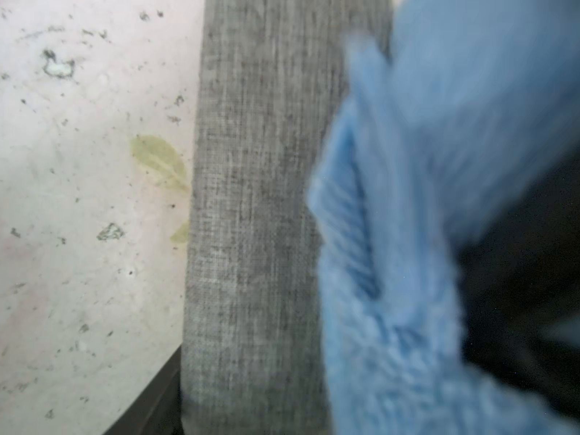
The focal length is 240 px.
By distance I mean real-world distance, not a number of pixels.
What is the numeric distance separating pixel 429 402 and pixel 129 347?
101 millimetres

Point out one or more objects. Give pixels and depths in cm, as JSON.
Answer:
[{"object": "grey fabric eyeglass case", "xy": [253, 225], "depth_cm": 6.7}, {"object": "pink mat", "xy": [46, 189], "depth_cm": 8.9}]

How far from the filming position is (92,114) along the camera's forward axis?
0.300 feet

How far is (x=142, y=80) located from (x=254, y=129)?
65 mm

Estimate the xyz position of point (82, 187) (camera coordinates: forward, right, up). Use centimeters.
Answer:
(9.1, -8.1, 1.1)

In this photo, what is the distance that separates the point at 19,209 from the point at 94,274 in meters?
0.036

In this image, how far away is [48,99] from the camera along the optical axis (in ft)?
0.292

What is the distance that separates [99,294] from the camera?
3.60 inches

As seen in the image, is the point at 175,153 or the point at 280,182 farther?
the point at 175,153

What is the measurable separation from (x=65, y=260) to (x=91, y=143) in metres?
0.043

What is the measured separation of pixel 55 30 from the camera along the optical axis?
0.293 feet

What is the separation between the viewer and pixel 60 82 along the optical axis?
0.294ft

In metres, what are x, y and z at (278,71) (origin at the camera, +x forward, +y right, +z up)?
(0.065, -0.003, 0.037)

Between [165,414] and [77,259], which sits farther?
[77,259]

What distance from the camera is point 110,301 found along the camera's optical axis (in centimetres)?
9.2

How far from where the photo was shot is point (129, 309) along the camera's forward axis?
9.3 cm

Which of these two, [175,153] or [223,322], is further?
[175,153]

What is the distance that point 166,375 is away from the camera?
0.077 meters
